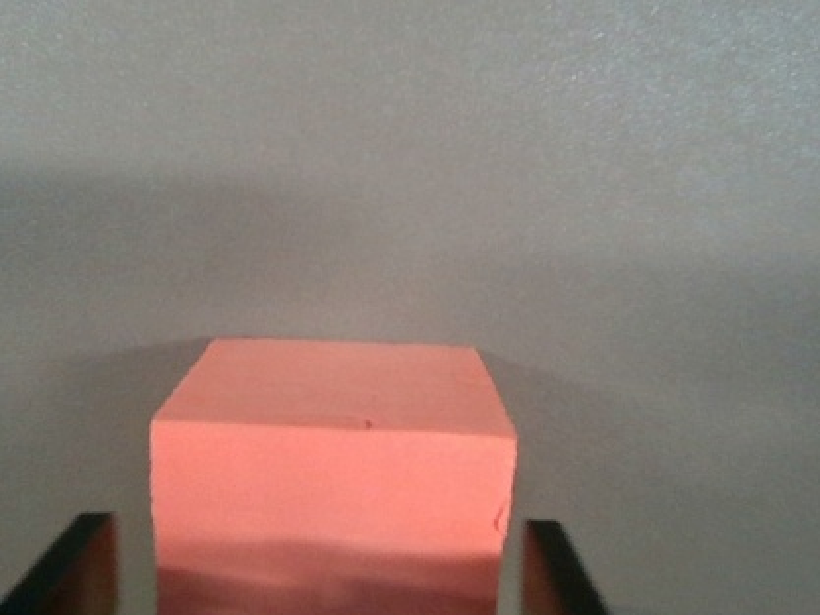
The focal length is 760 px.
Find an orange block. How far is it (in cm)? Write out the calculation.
Position in the image: (333, 478)
Endpoints: (156, 533), (502, 546)
Size in the image = sqrt((502 - 156)^2 + (546 - 533)^2) = 346 px
Real size ≈ 5.8 cm
Distance = focal length * real size / size in the image = 760 * 5.8 / 346 = 12.7 cm
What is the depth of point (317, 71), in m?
0.170
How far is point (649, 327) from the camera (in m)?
0.179
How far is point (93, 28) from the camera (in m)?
0.168
